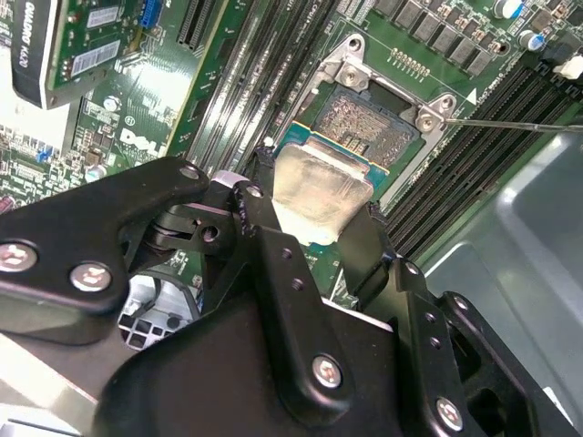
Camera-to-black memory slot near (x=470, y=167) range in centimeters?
20.1 centimeters
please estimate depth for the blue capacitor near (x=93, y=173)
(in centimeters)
20.4 centimeters
